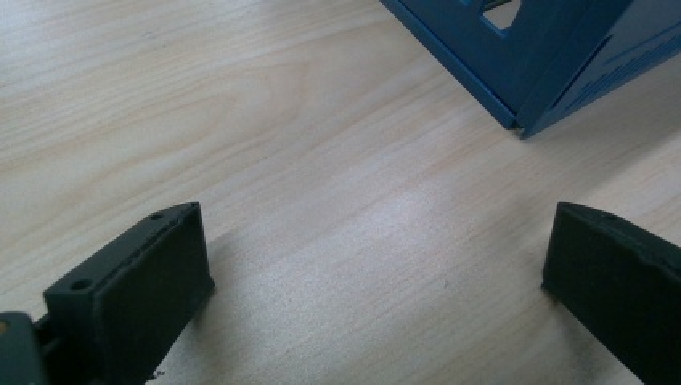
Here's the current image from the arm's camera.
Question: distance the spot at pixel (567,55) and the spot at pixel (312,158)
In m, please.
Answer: Close to 0.08 m.

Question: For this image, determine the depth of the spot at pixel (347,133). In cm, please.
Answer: Somewhere near 12 cm.

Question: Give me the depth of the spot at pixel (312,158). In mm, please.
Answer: It's 117 mm away.

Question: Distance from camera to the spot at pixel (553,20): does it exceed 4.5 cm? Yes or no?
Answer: yes

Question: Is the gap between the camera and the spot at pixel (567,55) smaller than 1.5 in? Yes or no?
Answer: no

